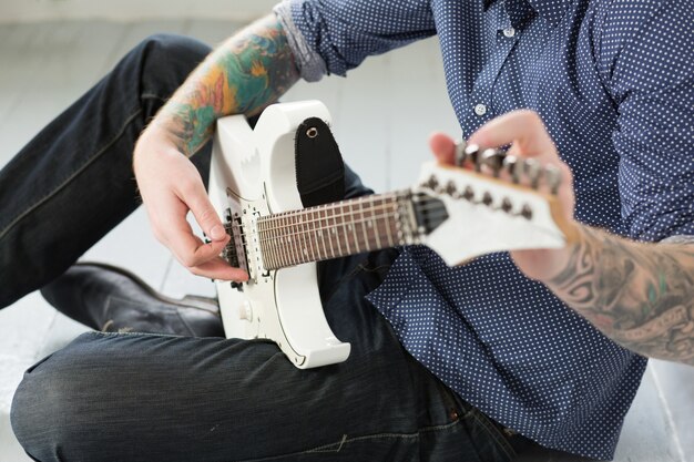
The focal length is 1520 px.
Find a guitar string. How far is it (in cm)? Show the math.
Position in the image: (327, 217)
Opposite edges: (238, 235), (445, 211)
Apparent size = sqrt((445 - 238)**2 + (235 - 211)**2) = 208 px
Real size ~ 19.7 cm
Depth = focal length * real size / apparent size = 1520 * 19.7 / 208 = 144.0 cm
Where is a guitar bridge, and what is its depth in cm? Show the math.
Position in the image: (235, 242)
Opposite edges: (230, 208), (238, 267)
Apparent size = sqrt((238 - 230)**2 + (267 - 208)**2) = 60 px
Real size ~ 7.0 cm
Depth = focal length * real size / apparent size = 1520 * 7.0 / 60 = 177.3 cm
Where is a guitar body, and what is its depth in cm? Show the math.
Position in the image: (252, 198)
Opposite edges: (243, 116), (298, 367)
Apparent size = sqrt((298 - 243)**2 + (367 - 116)**2) = 257 px
Real size ~ 28.7 cm
Depth = focal length * real size / apparent size = 1520 * 28.7 / 257 = 169.7 cm
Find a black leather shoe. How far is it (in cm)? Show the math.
Position in the image: (130, 303)
Opposite edges: (43, 287), (221, 325)
Apparent size = sqrt((221 - 43)**2 + (325 - 287)**2) = 182 px
Real size ~ 25.0 cm
Depth = focal length * real size / apparent size = 1520 * 25.0 / 182 = 208.8 cm
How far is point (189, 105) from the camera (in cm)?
186.8
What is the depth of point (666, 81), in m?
1.521
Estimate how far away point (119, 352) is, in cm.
169.0
